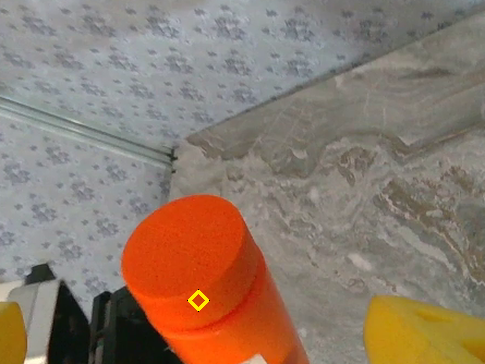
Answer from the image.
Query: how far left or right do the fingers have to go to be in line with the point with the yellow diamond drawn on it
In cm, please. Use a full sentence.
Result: I need to move sideways to line up with the point with the yellow diamond drawn on it, and the move is 0.2 cm right.
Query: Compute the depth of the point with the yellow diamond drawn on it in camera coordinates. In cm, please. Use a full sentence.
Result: The scene depth at the point with the yellow diamond drawn on it is 14.2 cm.
